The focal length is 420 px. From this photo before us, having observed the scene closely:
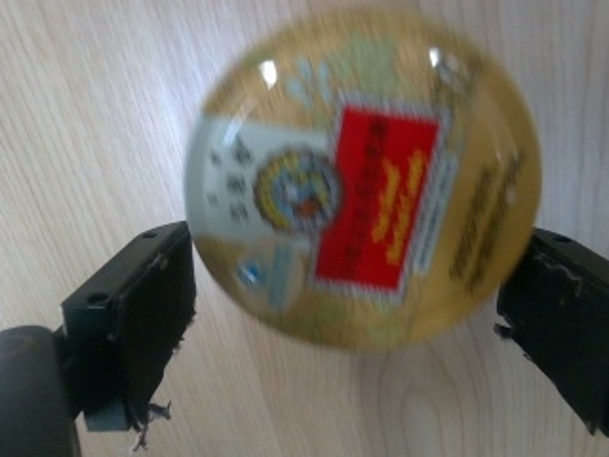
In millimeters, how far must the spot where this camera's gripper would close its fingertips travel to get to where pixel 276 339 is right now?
35

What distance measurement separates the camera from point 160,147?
10.5cm

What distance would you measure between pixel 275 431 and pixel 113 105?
113mm

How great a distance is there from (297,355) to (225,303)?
27 mm

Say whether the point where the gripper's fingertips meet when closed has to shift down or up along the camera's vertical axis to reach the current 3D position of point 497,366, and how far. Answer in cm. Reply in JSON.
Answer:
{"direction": "down", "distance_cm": 3.5}

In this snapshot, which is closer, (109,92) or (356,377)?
(109,92)

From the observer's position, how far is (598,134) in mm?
95

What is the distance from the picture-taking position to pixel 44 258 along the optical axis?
0.120m

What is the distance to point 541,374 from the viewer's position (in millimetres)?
123

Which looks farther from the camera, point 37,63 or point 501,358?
point 501,358

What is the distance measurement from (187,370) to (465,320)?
0.285 ft

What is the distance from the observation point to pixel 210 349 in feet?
0.421

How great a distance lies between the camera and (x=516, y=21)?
0.289 feet

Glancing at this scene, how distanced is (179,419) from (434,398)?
0.086 metres

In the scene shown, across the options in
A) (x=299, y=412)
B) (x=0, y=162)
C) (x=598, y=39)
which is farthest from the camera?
(x=299, y=412)

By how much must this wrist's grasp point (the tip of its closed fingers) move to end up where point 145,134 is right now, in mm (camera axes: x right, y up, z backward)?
(-49, 30, 9)

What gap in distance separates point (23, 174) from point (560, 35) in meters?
0.135

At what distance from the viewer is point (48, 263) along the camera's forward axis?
121 millimetres

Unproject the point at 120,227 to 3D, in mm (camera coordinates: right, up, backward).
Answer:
(-51, 0, -114)

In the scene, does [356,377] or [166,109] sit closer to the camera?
[166,109]

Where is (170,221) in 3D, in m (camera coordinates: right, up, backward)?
(-0.036, 0.002, -0.113)

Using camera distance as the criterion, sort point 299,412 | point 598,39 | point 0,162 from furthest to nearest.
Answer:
1. point 299,412
2. point 0,162
3. point 598,39

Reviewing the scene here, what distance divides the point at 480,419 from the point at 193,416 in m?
0.095

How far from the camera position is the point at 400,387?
0.128 meters

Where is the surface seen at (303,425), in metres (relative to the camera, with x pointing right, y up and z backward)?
(0.000, -0.066, -0.138)

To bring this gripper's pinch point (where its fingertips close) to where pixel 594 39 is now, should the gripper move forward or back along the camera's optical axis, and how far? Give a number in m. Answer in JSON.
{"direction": "back", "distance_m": 0.024}

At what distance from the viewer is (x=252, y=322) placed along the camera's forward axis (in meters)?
0.124
